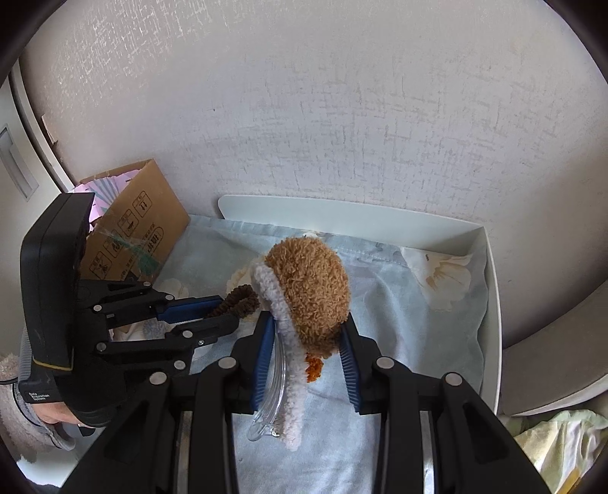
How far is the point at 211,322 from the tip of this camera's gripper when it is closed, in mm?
72

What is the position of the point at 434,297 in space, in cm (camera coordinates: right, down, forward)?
(11.0, 3.4, 17.7)

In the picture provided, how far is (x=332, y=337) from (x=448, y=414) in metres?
0.069

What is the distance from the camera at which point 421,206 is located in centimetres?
18.1

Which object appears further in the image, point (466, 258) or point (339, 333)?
point (466, 258)

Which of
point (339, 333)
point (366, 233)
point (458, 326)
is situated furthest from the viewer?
point (366, 233)

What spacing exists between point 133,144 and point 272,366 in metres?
0.285

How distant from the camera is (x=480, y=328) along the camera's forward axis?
13.6 cm

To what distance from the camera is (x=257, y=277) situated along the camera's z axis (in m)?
0.123

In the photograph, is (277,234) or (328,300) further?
(277,234)

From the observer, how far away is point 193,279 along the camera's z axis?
0.737 ft

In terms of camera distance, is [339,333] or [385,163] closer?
[339,333]

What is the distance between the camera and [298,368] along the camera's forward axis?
0.107 meters

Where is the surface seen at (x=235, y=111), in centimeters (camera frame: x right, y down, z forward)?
(-5.7, -11.8, 15.4)

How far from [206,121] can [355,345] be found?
0.673 ft

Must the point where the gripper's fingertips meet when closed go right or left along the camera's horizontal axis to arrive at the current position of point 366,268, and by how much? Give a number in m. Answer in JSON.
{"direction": "right", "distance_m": 0.051}

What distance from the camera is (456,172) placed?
0.469 ft

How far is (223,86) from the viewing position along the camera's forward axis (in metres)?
0.135

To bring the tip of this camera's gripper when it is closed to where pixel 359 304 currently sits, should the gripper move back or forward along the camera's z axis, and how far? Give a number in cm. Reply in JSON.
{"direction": "forward", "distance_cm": 5.5}

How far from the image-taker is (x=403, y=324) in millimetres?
167

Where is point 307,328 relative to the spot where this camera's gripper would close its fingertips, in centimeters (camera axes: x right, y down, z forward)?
(-0.1, -0.2, -1.8)

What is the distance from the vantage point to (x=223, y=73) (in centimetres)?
12.5

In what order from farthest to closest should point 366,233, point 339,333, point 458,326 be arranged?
point 366,233, point 458,326, point 339,333

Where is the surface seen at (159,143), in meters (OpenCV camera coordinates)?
(-0.161, -0.125, 0.193)

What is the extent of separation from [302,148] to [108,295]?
0.620 feet

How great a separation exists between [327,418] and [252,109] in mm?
236

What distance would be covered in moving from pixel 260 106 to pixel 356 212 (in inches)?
4.83
